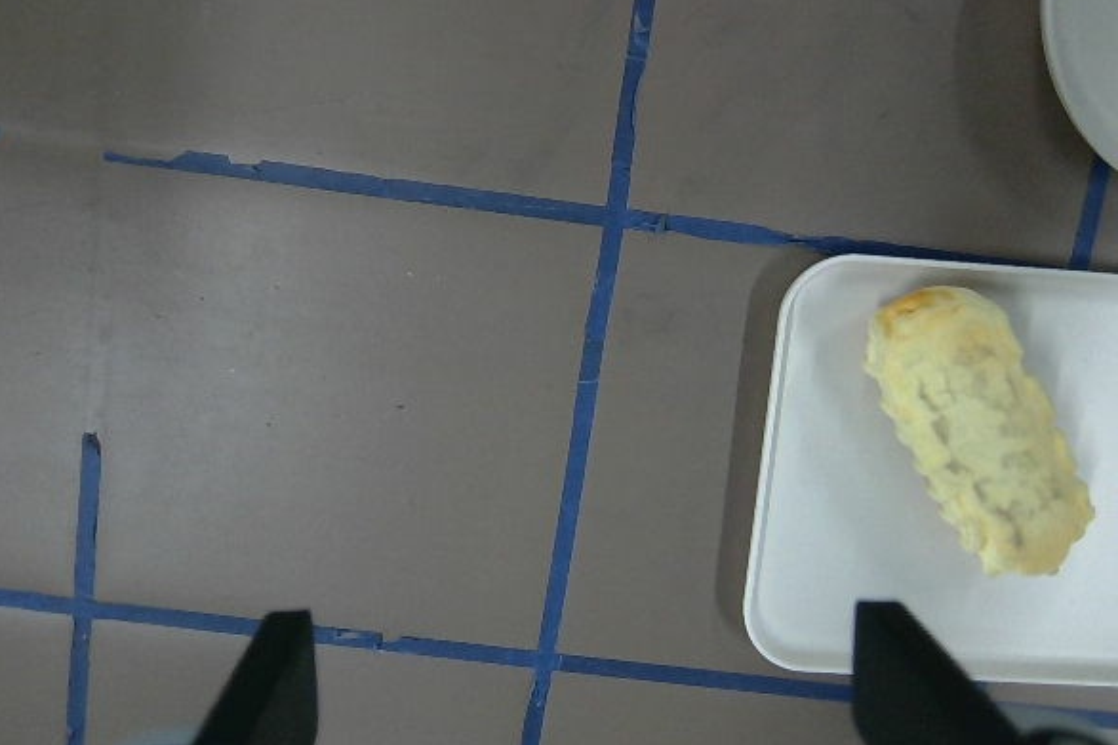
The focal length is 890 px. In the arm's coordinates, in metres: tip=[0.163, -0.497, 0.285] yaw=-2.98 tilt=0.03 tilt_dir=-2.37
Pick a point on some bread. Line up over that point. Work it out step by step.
Bread: pixel (962, 401)
Where the gripper would land: (525, 364)
Error right in the image: about 0.202 m
Error up in the image: about -0.016 m
Image right, in the arm's axes = (cos(yaw), sin(yaw)) = (cos(-2.98), sin(-2.98)) = (-0.987, -0.161)
Image up, in the arm's axes = (-sin(yaw), cos(yaw)) = (0.161, -0.987)
Move = error right * image right + error up * image up = 0.202 * (-0.987, -0.161) + (-0.016) * (0.161, -0.987) = (-0.202, -0.017) m
Target = tip + move = (0.163, -0.497) + (-0.202, -0.017) = (-0.039, -0.514) m
Distance to move = sqrt((-0.202)^2 + (-0.017)^2) = 0.203 m
Already lined up (within 0.02 m)? 0.203 >= 0.02, so no
